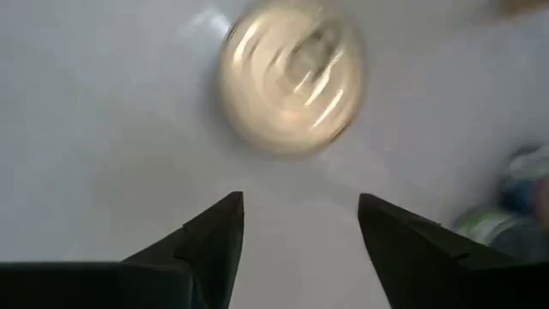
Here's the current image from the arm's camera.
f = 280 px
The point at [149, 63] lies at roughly 6.7 inches from the camera.
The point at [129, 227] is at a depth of 7.0 inches.
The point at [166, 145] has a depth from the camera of 7.1 inches.
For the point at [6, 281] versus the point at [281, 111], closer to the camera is the point at [6, 281].
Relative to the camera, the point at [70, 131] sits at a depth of 6.3 inches.
